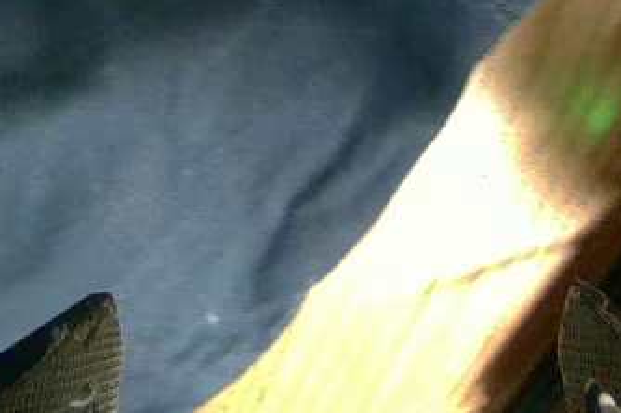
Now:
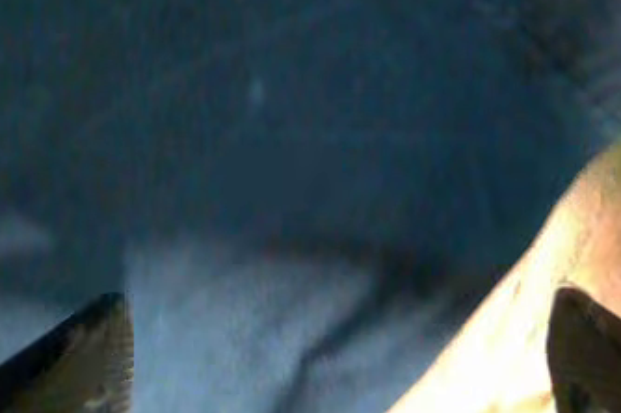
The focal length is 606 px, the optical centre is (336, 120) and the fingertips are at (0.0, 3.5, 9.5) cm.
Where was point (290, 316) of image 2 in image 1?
[281, 168]
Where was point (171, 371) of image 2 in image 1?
[191, 215]
